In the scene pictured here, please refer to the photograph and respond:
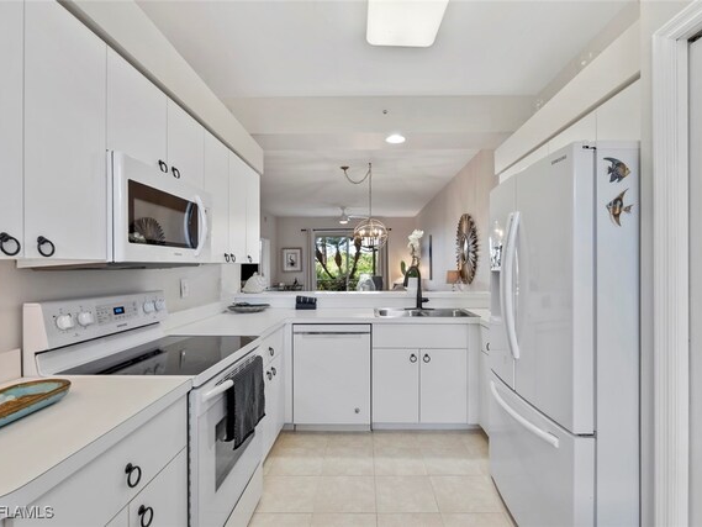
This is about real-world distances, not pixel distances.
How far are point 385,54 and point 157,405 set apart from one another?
212cm

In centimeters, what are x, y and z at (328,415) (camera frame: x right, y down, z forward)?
(-16, 111, 266)

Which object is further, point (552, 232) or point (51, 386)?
point (552, 232)

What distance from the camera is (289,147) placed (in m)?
3.05

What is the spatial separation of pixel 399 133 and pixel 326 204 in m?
4.72

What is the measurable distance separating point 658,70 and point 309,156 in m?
3.50

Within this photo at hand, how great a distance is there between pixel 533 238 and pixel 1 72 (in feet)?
5.48

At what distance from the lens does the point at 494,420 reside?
1.90m

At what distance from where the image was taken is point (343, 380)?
2658 mm

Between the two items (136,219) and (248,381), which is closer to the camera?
(136,219)

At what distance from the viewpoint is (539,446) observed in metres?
1.41

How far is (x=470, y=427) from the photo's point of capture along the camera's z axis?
2.71 metres

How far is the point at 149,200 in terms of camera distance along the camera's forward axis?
1341 mm

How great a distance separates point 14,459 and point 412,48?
2351mm

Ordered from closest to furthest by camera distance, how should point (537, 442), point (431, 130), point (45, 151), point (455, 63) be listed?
1. point (45, 151)
2. point (537, 442)
3. point (455, 63)
4. point (431, 130)

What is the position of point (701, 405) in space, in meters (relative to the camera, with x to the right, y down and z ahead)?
(1.02, 0.41, 1.02)

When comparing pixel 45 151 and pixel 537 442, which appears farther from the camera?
pixel 537 442

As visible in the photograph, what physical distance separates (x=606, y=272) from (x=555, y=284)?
159 mm

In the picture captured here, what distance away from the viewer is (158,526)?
1049mm

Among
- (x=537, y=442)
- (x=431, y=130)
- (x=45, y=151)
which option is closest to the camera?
(x=45, y=151)

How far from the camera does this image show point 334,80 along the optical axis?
2479 mm

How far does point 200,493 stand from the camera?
1.24m

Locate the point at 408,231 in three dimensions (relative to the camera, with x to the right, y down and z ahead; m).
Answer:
(1.50, -0.83, 9.28)
